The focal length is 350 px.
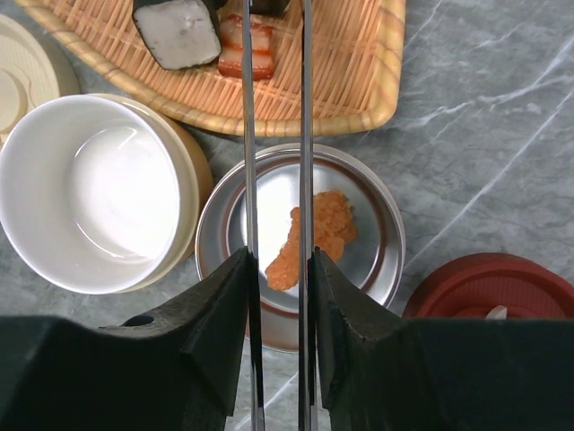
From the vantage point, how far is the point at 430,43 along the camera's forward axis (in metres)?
0.22

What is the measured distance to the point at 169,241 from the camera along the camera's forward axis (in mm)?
188

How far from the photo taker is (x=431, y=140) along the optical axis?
0.22 meters

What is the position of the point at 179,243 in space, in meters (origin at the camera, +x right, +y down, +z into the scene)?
(-0.063, 0.017, 0.195)

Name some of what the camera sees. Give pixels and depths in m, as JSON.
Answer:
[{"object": "black-and-white roll", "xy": [179, 30], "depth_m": 0.189}, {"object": "metal lunch box bowl", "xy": [385, 224], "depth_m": 0.210}, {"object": "cream bowl", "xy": [98, 189], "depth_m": 0.232}, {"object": "wicker basket", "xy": [359, 63], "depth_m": 0.198}]

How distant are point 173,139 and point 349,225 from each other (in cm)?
11.0

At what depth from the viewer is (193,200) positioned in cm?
19.5

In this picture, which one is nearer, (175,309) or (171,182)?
(175,309)

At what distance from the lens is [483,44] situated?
0.21 m

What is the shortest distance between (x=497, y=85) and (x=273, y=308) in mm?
200

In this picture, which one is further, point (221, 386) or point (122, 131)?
point (122, 131)

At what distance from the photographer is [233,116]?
0.21 m

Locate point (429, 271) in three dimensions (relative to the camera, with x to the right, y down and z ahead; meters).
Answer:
(0.090, 0.039, 0.234)

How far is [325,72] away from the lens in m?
0.21

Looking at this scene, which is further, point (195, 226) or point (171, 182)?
point (171, 182)

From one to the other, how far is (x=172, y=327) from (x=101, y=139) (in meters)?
0.19

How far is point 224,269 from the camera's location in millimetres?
117

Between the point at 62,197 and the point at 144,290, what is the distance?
0.08 m
